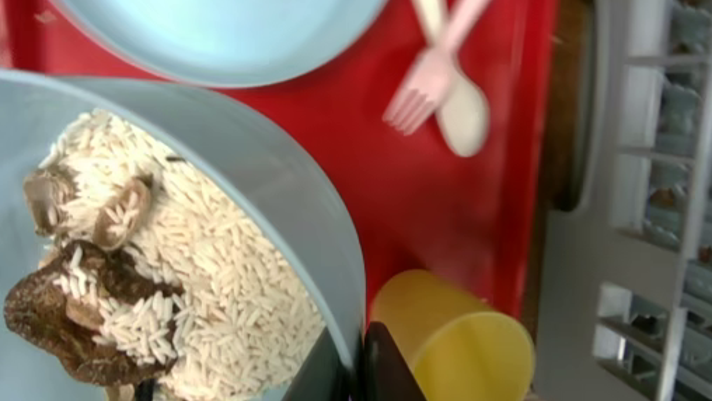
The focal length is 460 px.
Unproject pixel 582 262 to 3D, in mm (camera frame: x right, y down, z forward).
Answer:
(155, 43, 310)

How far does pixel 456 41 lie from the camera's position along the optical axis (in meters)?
0.265

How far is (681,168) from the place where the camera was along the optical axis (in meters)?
0.241

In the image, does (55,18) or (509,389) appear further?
(509,389)

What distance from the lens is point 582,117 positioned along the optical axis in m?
0.319

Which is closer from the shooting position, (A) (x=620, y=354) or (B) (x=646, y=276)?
(B) (x=646, y=276)

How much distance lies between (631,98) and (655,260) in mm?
95

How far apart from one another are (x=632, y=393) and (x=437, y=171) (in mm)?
184

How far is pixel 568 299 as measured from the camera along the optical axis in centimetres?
32.7

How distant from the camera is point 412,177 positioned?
0.958 feet

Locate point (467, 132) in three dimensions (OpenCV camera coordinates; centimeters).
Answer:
(7.0, -4.3, 28.5)

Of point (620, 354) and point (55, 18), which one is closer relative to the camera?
point (55, 18)

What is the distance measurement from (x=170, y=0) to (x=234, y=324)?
180mm

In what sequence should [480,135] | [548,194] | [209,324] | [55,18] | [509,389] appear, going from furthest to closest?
[548,194], [480,135], [509,389], [55,18], [209,324]

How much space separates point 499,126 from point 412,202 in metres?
0.078

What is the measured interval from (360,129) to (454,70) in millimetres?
66

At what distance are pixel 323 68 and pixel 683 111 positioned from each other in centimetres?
19.8

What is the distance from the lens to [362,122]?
0.898 ft

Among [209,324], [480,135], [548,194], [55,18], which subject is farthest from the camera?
[548,194]

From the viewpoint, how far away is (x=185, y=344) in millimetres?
127

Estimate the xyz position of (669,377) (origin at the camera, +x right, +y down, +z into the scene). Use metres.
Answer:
(0.181, 0.102, 0.262)

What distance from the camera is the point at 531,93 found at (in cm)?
29.1

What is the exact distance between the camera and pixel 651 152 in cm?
25.7
